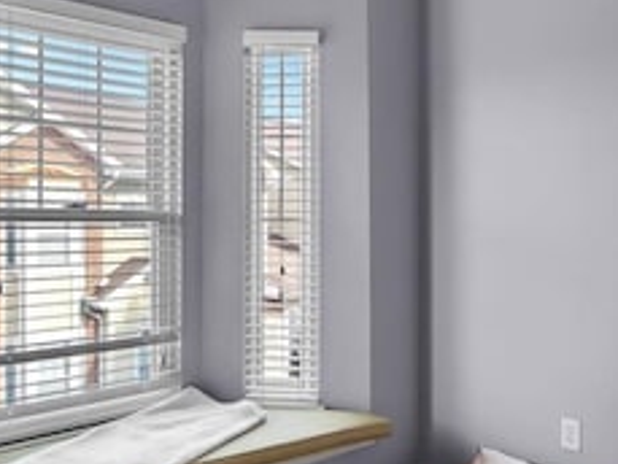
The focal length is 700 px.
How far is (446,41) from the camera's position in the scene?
10.7ft

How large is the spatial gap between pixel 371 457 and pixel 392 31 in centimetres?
189

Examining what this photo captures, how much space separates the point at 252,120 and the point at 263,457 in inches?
55.9

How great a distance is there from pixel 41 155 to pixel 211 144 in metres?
0.79

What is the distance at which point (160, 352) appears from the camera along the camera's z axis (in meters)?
2.99

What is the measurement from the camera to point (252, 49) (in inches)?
121

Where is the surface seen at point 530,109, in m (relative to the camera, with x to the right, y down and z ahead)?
(0.89, -0.51, 2.98)

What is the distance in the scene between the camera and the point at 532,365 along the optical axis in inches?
118

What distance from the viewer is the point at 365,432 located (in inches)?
114

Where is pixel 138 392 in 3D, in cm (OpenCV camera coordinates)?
(-73, 67, 290)

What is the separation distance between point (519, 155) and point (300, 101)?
37.7 inches

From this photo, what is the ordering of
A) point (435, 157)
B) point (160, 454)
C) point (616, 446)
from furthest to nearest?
point (435, 157), point (616, 446), point (160, 454)

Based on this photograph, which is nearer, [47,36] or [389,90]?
[47,36]

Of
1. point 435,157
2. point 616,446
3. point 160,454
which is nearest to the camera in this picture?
point 160,454

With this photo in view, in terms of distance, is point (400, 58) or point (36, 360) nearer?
point (36, 360)

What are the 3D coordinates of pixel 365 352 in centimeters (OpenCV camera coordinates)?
(22, 51, 307)

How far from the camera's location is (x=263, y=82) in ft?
10.2

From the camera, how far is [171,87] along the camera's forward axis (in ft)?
9.88

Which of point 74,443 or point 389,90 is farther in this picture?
point 389,90

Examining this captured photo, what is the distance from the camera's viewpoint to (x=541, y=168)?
296cm

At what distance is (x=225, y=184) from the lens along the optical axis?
3088 millimetres

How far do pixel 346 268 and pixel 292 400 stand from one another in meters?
0.62

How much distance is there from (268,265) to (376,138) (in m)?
0.73
